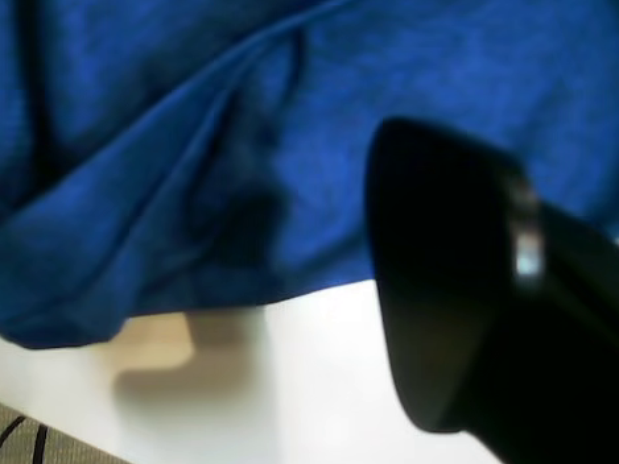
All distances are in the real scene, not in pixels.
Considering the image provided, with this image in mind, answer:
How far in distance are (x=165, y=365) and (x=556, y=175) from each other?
9.2 cm

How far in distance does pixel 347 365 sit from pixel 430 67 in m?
0.07

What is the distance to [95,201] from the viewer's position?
135 millimetres

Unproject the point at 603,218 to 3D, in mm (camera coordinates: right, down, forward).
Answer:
(60, -3, 174)

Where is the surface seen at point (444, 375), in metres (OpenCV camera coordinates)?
(0.014, 0.016, 0.088)

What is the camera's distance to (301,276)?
153 mm

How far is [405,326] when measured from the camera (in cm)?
9.6

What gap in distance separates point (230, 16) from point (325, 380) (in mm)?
81

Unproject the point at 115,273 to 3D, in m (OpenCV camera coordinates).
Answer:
(-0.039, 0.008, 0.140)

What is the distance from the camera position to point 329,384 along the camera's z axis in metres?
0.17

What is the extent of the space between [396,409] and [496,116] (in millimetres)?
68

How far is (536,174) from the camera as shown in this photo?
0.550 feet

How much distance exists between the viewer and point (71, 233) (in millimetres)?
135

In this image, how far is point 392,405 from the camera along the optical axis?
173mm

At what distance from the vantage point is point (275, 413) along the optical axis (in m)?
0.16

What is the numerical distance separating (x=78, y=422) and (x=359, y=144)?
0.08m

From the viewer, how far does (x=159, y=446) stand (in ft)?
0.52

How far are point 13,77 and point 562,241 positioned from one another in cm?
10.0
